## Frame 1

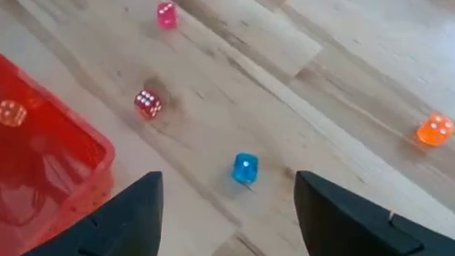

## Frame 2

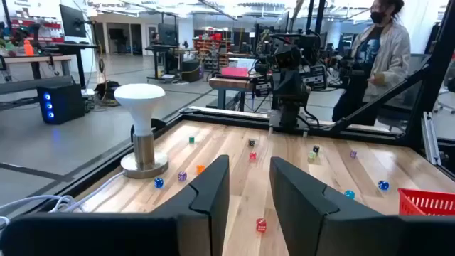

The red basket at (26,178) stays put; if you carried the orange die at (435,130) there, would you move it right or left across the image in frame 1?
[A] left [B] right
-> [A]
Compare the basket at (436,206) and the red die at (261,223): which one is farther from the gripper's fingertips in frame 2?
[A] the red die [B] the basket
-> [B]
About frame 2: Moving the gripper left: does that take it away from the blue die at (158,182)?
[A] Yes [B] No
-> [B]
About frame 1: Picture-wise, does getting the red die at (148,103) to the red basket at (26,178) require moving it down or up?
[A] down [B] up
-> [A]
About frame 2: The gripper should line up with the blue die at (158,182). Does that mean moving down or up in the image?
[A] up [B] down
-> [B]
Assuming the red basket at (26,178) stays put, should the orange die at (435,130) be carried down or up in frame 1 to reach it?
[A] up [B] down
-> [B]
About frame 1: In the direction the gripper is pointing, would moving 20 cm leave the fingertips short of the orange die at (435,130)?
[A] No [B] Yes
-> [A]
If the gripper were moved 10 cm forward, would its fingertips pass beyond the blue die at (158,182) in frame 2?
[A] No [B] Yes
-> [A]
